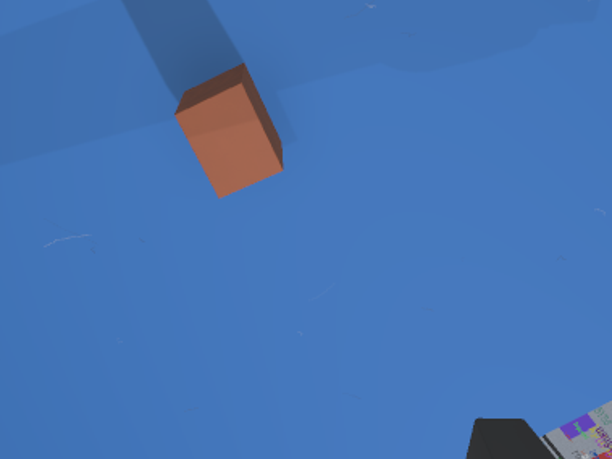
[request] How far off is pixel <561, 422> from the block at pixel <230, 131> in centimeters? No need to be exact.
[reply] roughly 37 centimeters
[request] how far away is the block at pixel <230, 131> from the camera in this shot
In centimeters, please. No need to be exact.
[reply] Around 39 centimeters.
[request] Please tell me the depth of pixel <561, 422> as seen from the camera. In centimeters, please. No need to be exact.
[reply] I'd say 57 centimeters.
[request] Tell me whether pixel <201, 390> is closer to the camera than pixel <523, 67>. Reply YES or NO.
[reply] NO
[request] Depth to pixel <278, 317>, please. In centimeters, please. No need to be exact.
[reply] 51 centimeters from the camera.
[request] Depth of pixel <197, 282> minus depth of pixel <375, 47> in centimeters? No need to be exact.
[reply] Pixel <197, 282> sits 6 centimeters further back.
